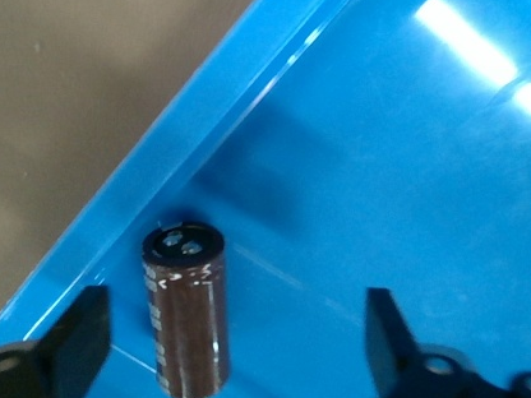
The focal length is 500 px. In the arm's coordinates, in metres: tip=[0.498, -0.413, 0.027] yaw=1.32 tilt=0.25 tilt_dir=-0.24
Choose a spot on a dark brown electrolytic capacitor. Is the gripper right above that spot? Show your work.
Dark brown electrolytic capacitor: pixel (185, 311)
Where the gripper would land: (241, 264)
Error right in the picture ~ -0.018 m
Error up in the picture ~ 0.001 m
Picture right, in the arm's axes = (cos(yaw), sin(yaw)) = (cos(1.32), sin(1.32)) = (0.248, 0.969)
Picture up, in the arm's axes = (-sin(yaw), cos(yaw)) = (-0.969, 0.248)
Move = error right * picture right + error up * picture up = -0.018 * (0.248, 0.969) + 0.001 * (-0.969, 0.248) = (-0.005, -0.017) m
Target = tip + move = (0.498, -0.413) + (-0.005, -0.017) = (0.493, -0.430) m
Distance to move = sqrt((-0.005)**2 + (-0.017)**2) = 0.018 m
Lined up (within 0.02 m)? 0.018 < 0.02, so yes
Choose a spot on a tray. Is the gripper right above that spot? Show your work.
Tray: pixel (469, 153)
Where the gripper would land: (241, 264)
Error right in the picture ~ 0.084 m
Error up in the picture ~ 0.045 m
Picture right, in the arm's axes = (cos(yaw), sin(yaw)) = (cos(1.32), sin(1.32)) = (0.248, 0.969)
Picture up, in the arm's axes = (-sin(yaw), cos(yaw)) = (-0.969, 0.248)
Move = error right * picture right + error up * picture up = 0.084 * (0.248, 0.969) + 0.045 * (-0.969, 0.248) = (-0.023, 0.093) m
Target = tip + move = (0.498, -0.413) + (-0.023, 0.093) = (0.475, -0.320) m
Distance to move = sqrt((-0.023)**2 + 0.093**2) = 0.096 m
Lined up (within 0.02 m)? 0.096 >= 0.02, so no
